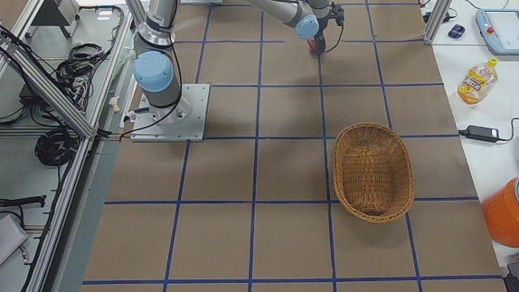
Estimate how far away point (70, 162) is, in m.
1.87
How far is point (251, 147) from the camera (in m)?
1.16
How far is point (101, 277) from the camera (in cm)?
95.1
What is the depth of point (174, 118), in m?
1.18
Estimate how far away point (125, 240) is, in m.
1.00
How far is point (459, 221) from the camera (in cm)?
102.6
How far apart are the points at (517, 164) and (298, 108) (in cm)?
81.5
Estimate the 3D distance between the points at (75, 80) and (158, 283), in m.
1.76
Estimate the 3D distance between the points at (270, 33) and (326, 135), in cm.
56.4
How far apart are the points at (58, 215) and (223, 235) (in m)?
1.23
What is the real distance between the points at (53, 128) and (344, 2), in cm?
177.6
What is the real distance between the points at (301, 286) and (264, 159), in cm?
42.4
